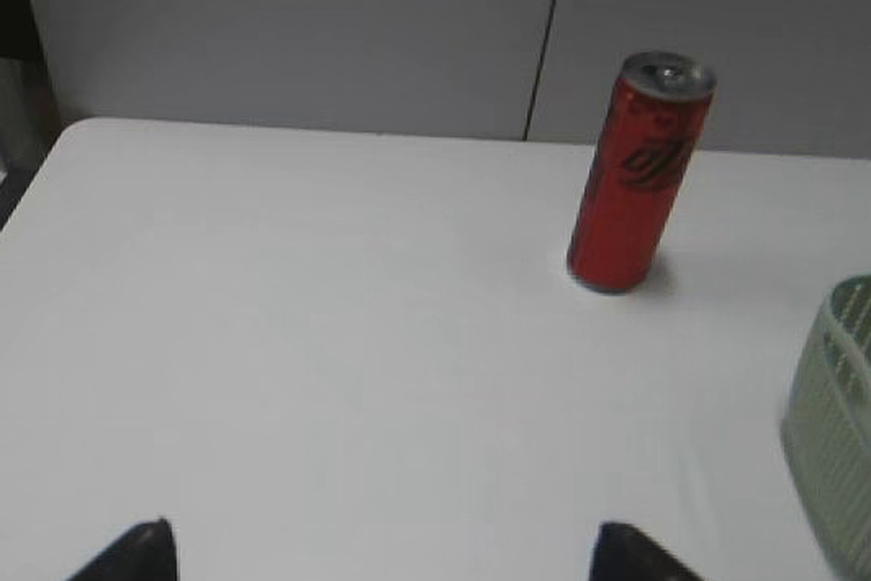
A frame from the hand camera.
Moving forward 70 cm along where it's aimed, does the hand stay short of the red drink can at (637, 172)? no
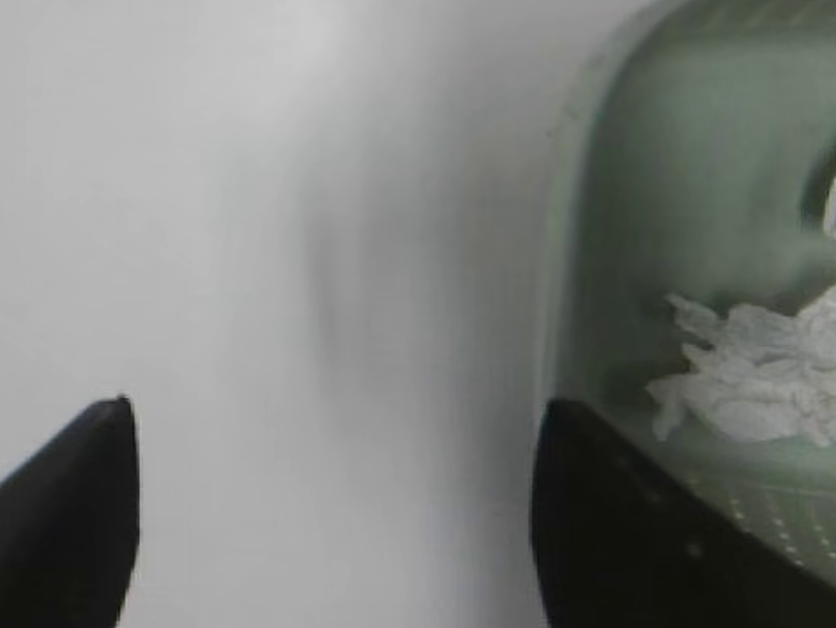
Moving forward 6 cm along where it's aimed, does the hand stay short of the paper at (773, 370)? yes
